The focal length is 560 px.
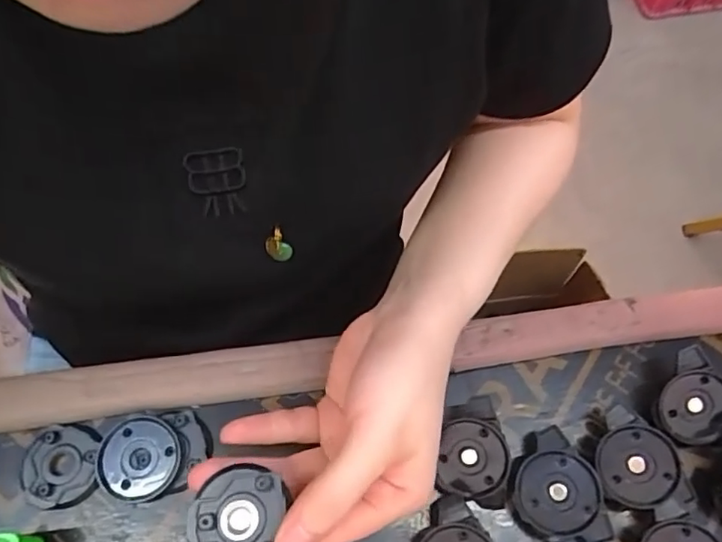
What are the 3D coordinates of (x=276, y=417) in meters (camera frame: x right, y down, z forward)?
(-0.040, 0.070, 0.268)

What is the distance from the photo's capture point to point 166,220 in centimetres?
27.4

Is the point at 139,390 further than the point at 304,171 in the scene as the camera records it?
Yes

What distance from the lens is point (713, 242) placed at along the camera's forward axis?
129.8 centimetres

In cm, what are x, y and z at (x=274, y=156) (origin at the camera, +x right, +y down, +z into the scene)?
(-4.2, -5.5, 26.9)

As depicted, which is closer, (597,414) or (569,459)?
(569,459)

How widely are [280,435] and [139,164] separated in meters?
0.142

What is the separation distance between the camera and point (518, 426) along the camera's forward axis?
327mm

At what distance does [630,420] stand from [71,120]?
322mm

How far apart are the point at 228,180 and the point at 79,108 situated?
69mm

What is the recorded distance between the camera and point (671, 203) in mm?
1419

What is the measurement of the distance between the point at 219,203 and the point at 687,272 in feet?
4.371

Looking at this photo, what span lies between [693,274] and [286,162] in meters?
1.316

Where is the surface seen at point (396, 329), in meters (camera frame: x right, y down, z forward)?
(0.016, 0.027, 0.256)

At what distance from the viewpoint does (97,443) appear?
0.988 feet

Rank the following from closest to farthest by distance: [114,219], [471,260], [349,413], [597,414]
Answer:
[349,413]
[114,219]
[471,260]
[597,414]

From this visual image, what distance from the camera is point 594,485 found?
289 millimetres

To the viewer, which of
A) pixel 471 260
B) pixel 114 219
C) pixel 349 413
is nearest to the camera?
pixel 349 413

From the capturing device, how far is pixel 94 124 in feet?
0.800

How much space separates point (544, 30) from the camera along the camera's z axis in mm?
278

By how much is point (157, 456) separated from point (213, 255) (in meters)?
0.111

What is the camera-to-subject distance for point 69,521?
0.949 feet

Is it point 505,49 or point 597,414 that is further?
point 597,414
